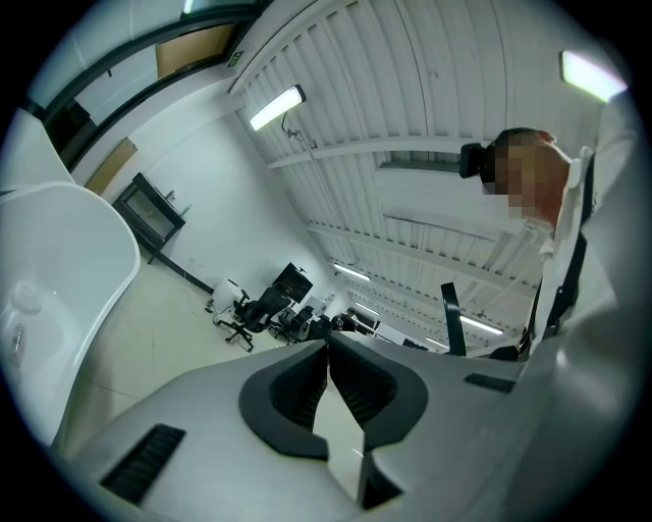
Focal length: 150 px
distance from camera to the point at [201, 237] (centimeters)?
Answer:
Approximately 230.6 centimeters.
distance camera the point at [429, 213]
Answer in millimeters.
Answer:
Approximately 1551 millimeters.
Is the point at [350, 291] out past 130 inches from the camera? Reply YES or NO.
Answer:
YES.
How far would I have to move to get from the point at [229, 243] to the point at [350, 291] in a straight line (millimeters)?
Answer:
Approximately 4251 millimeters.
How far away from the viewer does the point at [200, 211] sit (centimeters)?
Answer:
Approximately 217.0 centimeters.
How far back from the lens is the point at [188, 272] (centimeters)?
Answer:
Approximately 228.0 centimeters.
